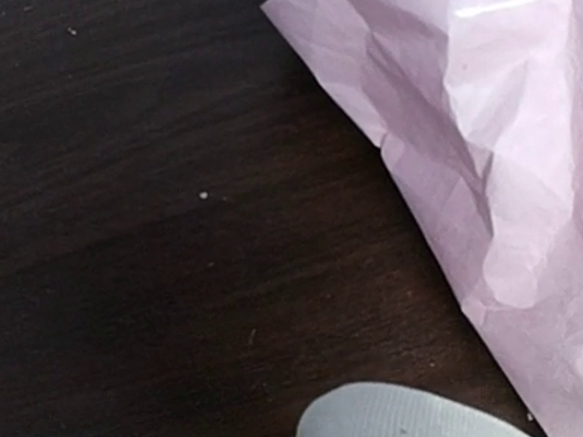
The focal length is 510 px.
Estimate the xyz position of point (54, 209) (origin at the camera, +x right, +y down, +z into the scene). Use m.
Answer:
(-0.096, -0.003, 0.191)

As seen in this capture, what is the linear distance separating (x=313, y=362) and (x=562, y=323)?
0.087m

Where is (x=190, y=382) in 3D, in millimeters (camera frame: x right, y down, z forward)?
(-36, 59, 173)

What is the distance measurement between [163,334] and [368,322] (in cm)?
7.5

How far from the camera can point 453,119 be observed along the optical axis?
0.436 ft

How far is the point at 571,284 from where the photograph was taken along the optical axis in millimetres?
140

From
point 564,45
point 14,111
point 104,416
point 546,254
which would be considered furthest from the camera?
point 14,111

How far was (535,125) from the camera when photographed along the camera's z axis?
12.9 centimetres

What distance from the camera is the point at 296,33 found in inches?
6.21

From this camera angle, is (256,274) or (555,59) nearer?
(555,59)

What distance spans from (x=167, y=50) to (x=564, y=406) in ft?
0.699

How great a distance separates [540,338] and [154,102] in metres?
0.175

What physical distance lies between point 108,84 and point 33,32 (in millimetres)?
59

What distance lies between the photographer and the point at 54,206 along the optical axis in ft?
0.628

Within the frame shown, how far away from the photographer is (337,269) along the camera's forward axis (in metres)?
0.186

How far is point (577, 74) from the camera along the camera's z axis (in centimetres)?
12.3

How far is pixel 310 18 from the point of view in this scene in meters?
0.150

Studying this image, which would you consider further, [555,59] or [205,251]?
[205,251]

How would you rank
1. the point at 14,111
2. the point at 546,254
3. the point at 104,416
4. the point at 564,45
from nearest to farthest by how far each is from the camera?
the point at 564,45 < the point at 546,254 < the point at 104,416 < the point at 14,111

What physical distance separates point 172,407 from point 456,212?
0.119m

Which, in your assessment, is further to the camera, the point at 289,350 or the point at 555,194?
the point at 289,350

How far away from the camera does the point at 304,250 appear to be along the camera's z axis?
0.188 m

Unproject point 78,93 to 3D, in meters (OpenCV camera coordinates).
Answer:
(-0.095, -0.055, 0.207)
